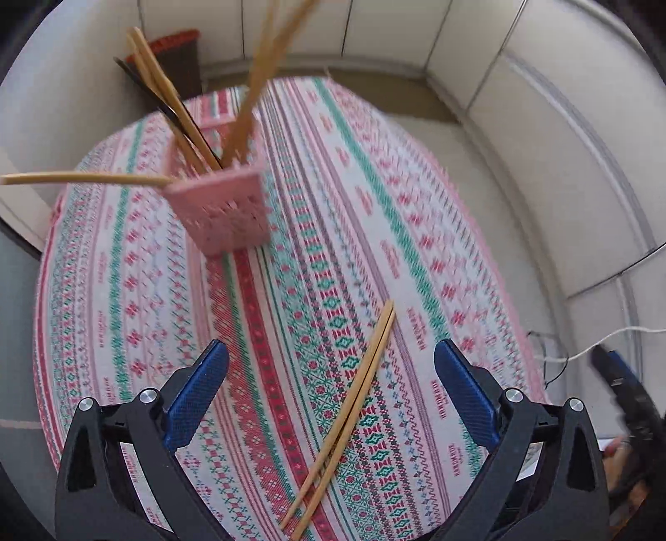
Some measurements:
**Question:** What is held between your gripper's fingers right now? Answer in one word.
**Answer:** Nothing

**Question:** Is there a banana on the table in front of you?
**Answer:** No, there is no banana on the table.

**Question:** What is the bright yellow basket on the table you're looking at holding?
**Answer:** The basket is pink; it holds sticks.

**Question:** Depth check: which is nearer the camera, the patterned tablecloth at (375, 250) or the pink perforated holder at (223, 208)? Reply in plain English.
**Answer:** Going with the pink perforated holder.

